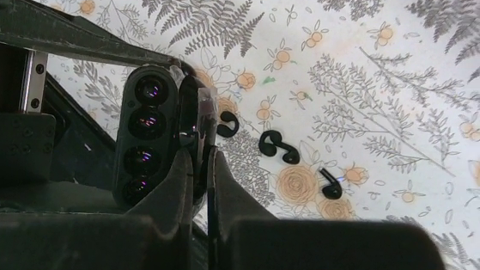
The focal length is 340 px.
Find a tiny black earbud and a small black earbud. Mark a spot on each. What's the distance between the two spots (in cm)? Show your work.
Tiny black earbud: pixel (225, 131), depth ≈ 35.0 cm
Small black earbud: pixel (292, 157), depth ≈ 32.4 cm
Offset in the image plane ≈ 6.7 cm
Depth offset = 35.0 − 32.4 = 2.6 cm
Total distance = √(offset in the image plane² + depth offset²) = √(6.7² + 2.6²) = 7.2 cm
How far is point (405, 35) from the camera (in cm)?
30.1
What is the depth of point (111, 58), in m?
0.153
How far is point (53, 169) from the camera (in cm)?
43.7
